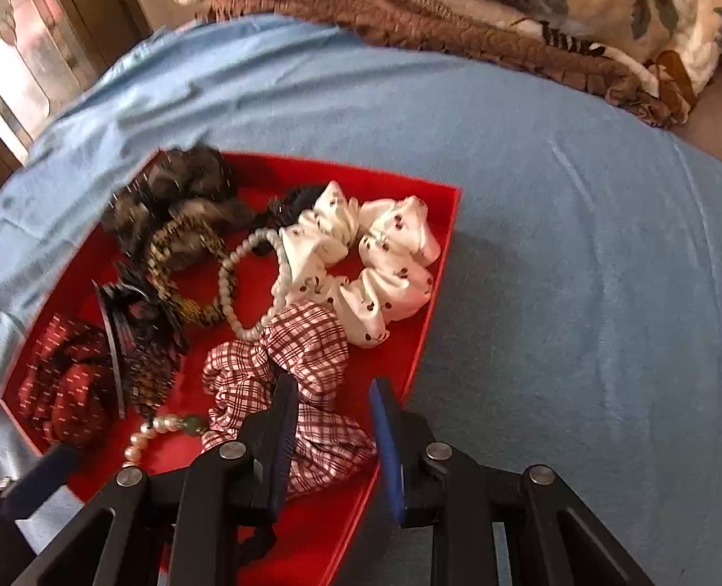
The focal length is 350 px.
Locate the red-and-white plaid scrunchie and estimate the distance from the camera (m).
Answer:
(304, 345), 0.141 m

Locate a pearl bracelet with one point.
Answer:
[152,429]

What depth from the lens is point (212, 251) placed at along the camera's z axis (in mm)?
189

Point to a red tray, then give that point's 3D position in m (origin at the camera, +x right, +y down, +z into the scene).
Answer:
(314, 552), at (-0.018, 0.119, 0.124)

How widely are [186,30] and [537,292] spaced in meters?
0.66

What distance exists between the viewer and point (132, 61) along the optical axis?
0.42m

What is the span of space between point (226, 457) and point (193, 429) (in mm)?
95

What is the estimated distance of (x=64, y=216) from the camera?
25.2 centimetres

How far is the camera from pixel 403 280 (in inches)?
6.32

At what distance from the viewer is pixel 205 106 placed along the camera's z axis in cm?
30.2

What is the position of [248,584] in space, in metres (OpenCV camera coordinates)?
(-0.050, 0.141, 0.114)

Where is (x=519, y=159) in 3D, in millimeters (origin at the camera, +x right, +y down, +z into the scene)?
(129, -106, 241)

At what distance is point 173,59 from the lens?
1.310 feet

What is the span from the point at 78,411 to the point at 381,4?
1.708ft

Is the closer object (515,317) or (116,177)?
(515,317)

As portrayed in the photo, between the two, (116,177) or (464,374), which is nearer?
(464,374)

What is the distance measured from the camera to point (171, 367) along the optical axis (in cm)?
16.3

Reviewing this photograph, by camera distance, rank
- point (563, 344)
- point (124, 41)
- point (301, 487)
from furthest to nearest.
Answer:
point (124, 41) → point (563, 344) → point (301, 487)

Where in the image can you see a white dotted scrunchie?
(370,256)

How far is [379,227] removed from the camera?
0.17m

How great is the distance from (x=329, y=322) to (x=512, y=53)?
401mm
